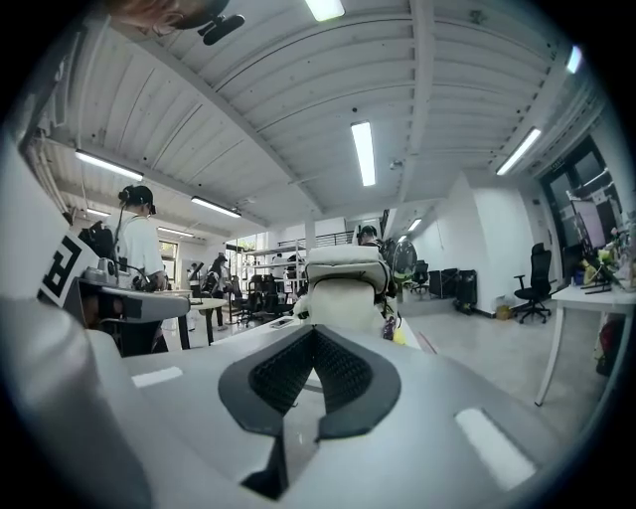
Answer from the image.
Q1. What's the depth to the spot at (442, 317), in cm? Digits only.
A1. 243.8

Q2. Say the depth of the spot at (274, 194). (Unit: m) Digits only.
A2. 3.067

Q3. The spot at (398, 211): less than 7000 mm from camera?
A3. yes

